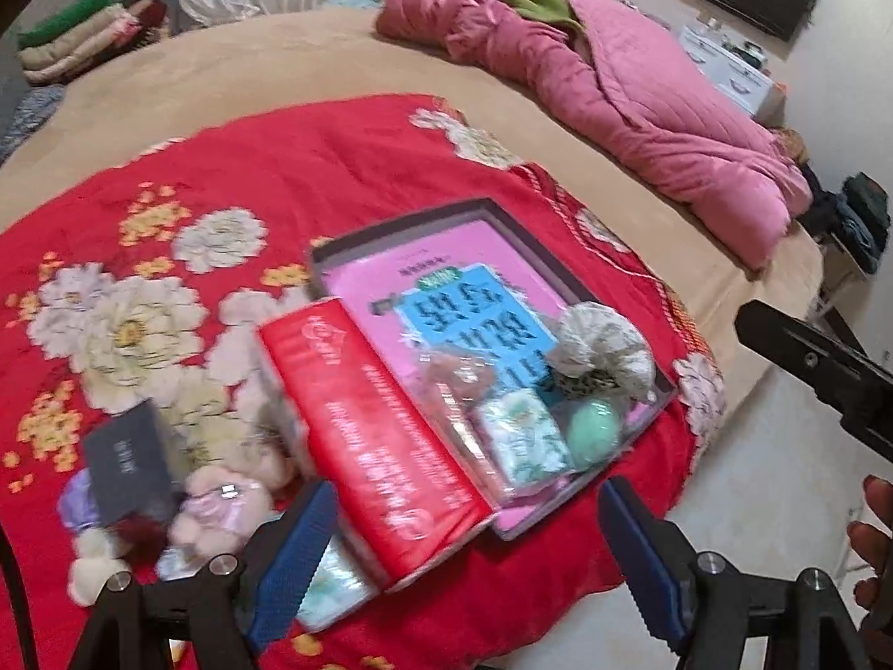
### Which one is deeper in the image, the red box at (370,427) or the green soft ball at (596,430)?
The green soft ball

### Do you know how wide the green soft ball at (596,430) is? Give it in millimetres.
47 millimetres

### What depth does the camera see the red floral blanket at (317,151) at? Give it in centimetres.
47.5 centimetres

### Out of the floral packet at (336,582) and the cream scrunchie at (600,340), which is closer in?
The floral packet

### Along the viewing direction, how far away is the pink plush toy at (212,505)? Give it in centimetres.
20.1 centimetres

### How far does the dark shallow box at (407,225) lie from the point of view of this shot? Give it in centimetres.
40.7 centimetres

